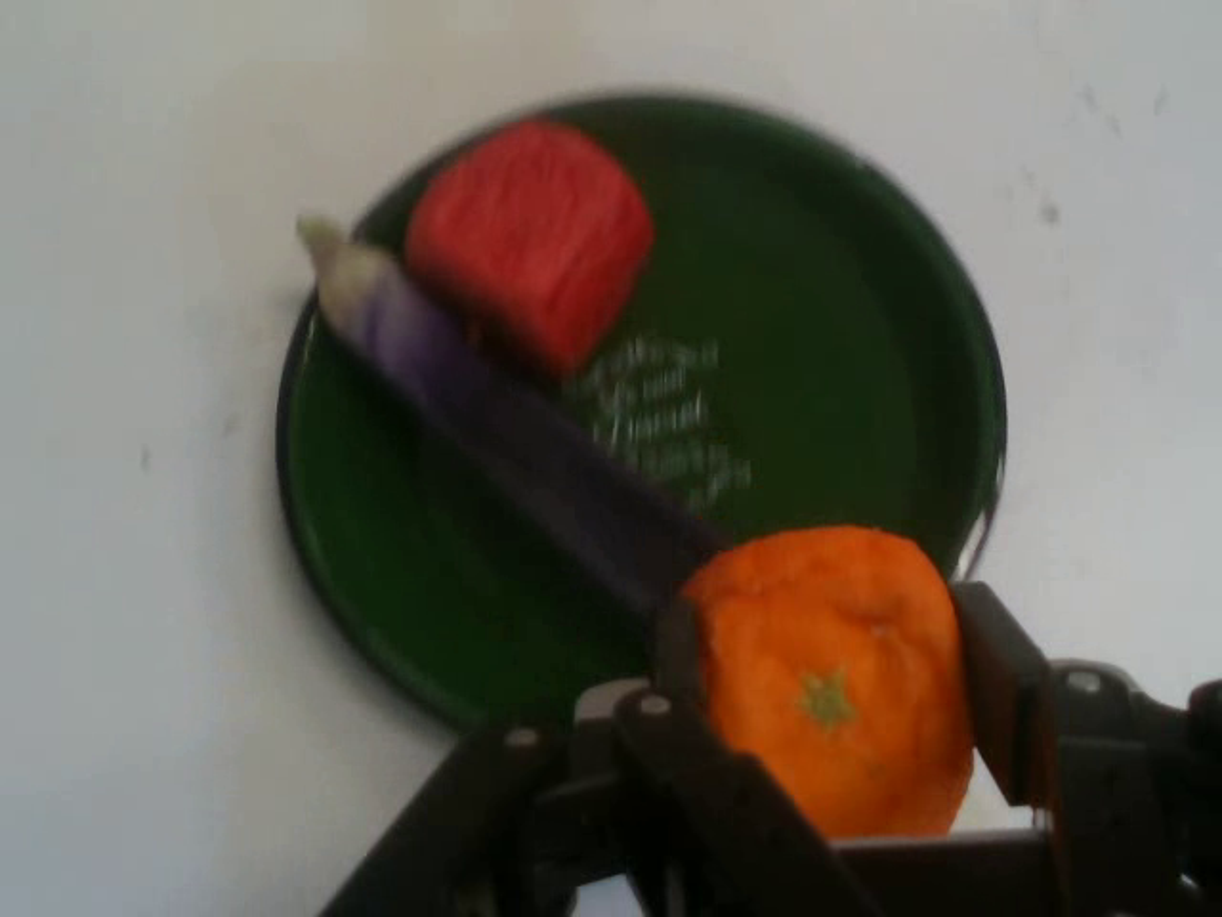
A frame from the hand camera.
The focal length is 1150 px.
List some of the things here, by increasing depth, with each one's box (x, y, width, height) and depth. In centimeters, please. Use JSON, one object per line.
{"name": "purple eggplant", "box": [298, 218, 429, 399], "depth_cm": 33.2}
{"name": "green plate", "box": [277, 96, 727, 630], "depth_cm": 38.3}

